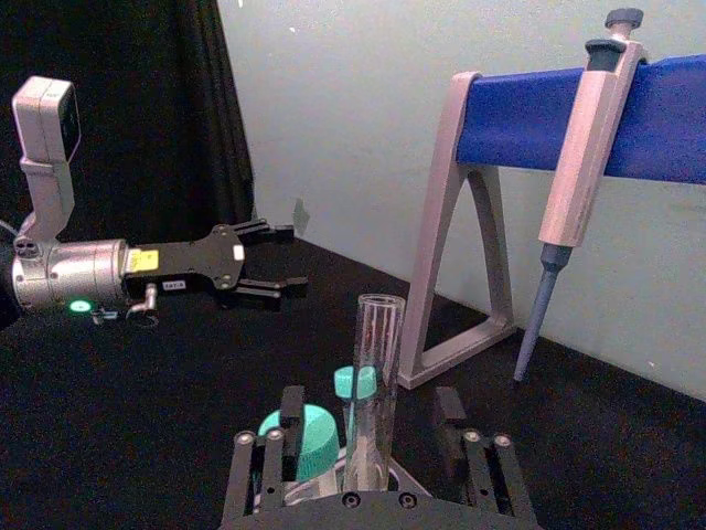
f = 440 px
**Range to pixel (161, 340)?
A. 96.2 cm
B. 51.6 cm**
B

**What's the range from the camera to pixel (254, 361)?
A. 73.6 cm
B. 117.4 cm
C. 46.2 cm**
C

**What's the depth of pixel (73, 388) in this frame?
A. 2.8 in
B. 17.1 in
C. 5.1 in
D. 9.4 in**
B

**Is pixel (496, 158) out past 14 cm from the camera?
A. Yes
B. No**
A

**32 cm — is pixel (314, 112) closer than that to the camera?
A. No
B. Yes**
A

